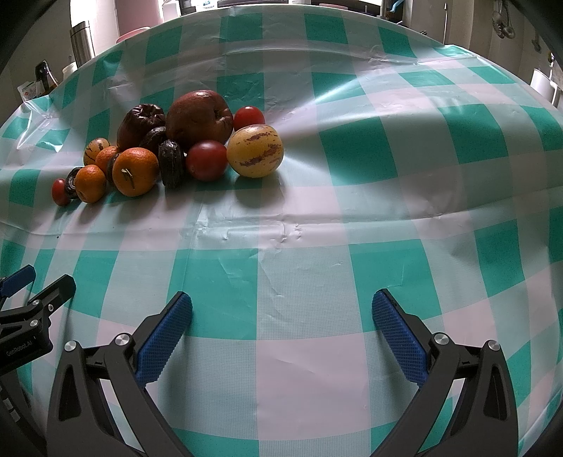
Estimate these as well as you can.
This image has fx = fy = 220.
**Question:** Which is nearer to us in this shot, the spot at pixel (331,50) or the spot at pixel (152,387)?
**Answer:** It's the spot at pixel (152,387).

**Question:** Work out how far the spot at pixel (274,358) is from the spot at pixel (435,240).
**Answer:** Around 0.14m, point to point.

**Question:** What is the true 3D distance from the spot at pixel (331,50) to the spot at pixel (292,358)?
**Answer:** The distance is about 0.32m.

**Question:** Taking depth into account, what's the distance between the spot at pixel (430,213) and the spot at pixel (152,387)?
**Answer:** Best guess: 0.23m.

